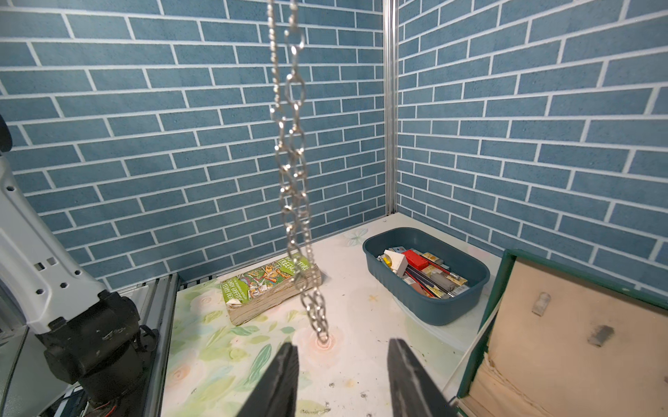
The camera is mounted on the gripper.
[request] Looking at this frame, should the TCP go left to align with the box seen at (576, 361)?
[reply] No.
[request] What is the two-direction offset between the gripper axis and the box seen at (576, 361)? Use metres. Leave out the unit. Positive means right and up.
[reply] 0.207, -0.108
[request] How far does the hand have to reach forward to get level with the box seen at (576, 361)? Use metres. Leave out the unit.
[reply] 0.069
